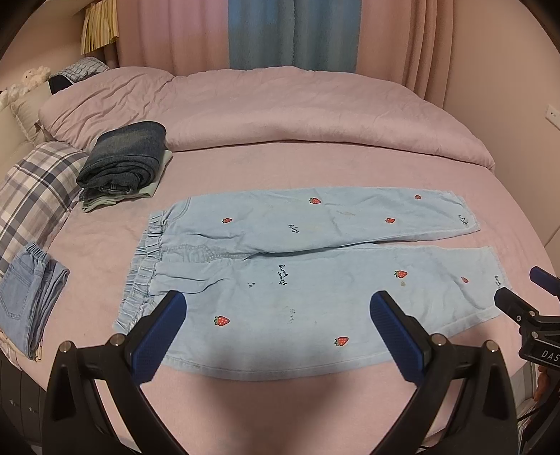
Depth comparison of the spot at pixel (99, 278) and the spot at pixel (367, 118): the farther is the spot at pixel (367, 118).
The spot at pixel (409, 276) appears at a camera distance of 29.1 centimetres.
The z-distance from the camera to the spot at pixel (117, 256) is 31.3 centimetres.
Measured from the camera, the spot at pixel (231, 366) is 21.1 centimetres away.
